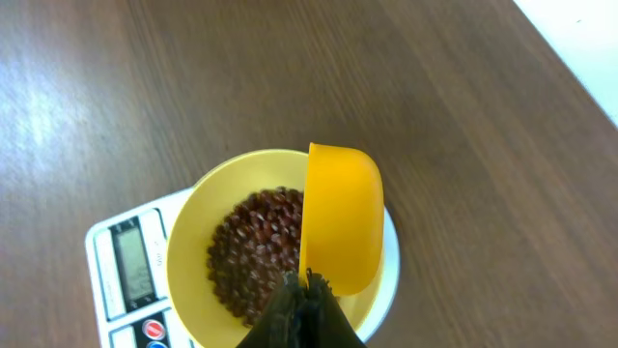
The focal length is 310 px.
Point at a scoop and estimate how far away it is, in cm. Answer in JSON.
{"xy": [344, 194], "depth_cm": 11.8}
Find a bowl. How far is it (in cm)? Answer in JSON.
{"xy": [263, 169], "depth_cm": 20.5}
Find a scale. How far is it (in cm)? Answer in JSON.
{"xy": [138, 323], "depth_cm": 21.6}
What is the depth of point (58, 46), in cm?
32.3
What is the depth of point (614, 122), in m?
0.307
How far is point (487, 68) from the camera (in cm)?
32.9
